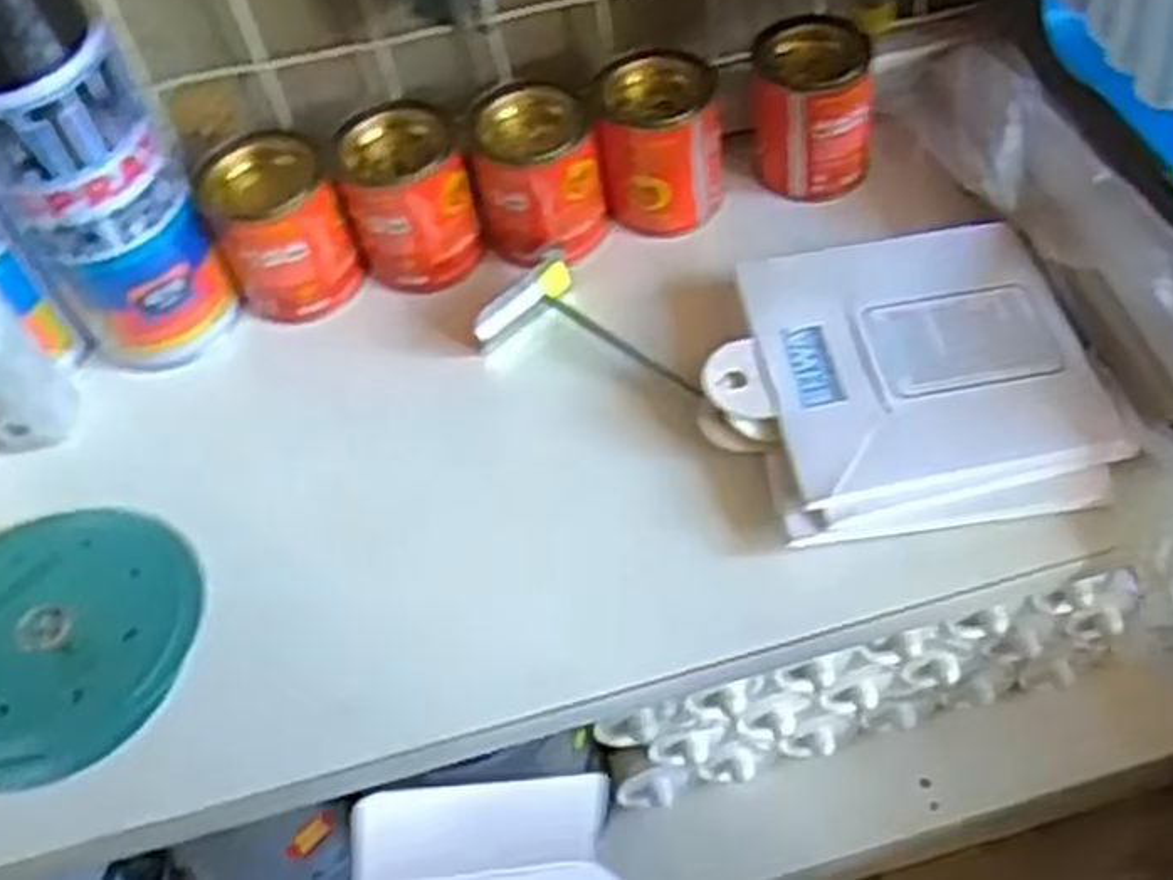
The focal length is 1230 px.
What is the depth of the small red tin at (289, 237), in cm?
54.8
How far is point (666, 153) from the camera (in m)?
0.547
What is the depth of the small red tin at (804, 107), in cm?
58.0
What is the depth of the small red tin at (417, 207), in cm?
55.4
